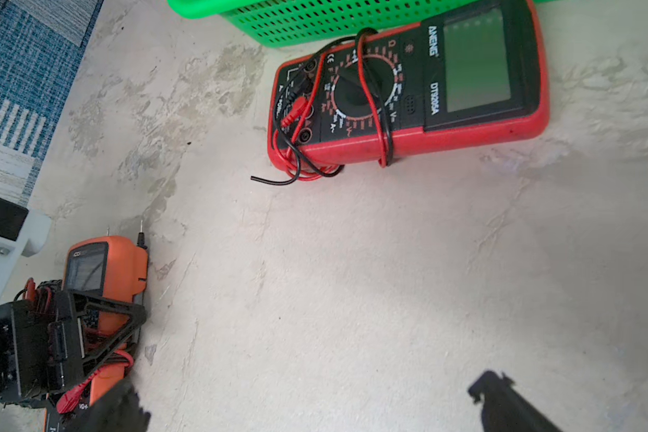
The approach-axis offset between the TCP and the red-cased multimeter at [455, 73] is 167 mm.
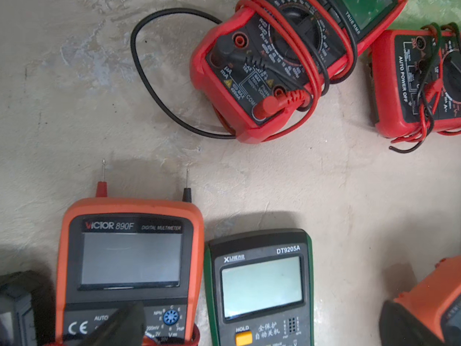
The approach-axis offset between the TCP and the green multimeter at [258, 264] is 75 mm.
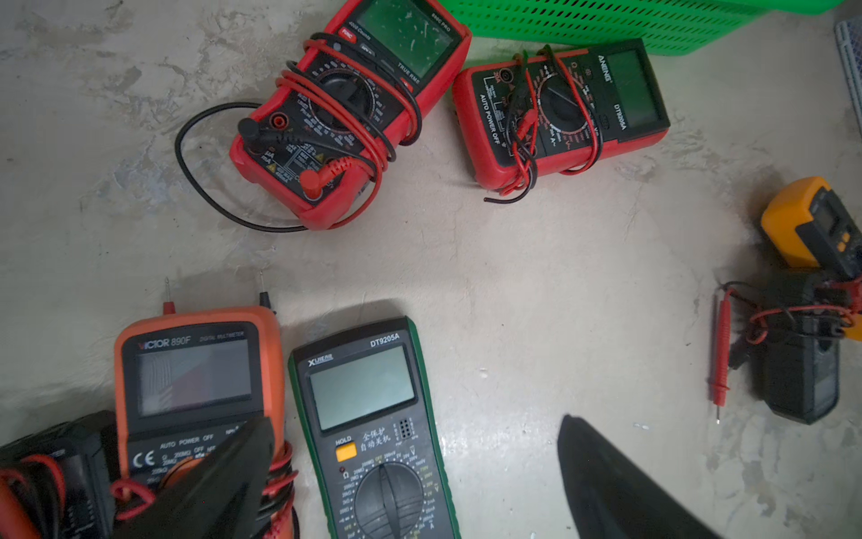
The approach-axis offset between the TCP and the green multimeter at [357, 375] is 80 mm.
